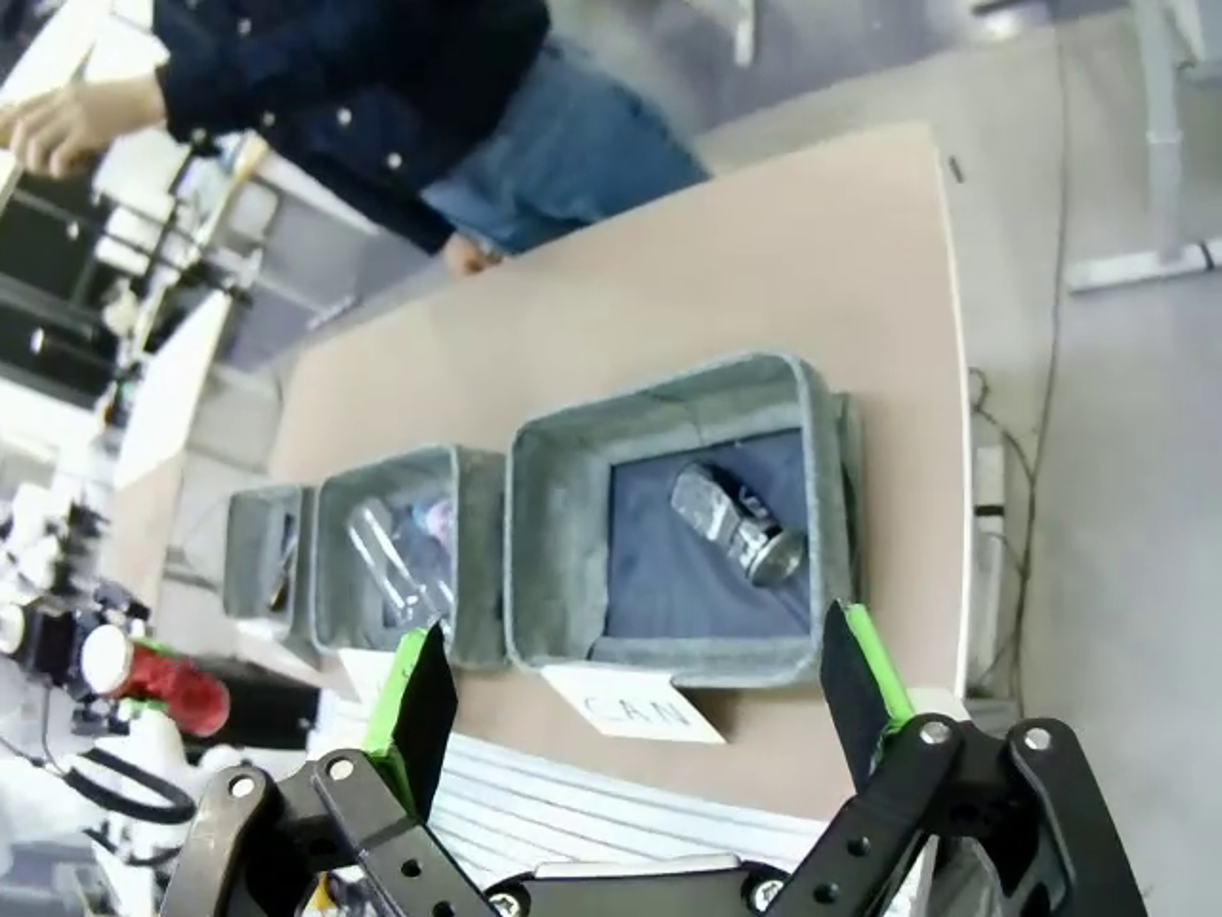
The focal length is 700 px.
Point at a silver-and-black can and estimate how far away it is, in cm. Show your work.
Position in the image: (711, 497)
Edge pixels: (682, 473), (791, 572)
Apparent size = √((791 − 682)² + (572 − 473)²) = 147 px
True size ≈ 11.6 cm
Depth = focal length × true size ÷ apparent size = 700 × 11.6 ÷ 147 = 55.2 cm
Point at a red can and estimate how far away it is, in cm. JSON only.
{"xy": [121, 667], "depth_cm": 39.2}
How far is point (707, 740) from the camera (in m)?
0.510
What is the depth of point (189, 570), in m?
1.791
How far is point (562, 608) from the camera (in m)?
0.627
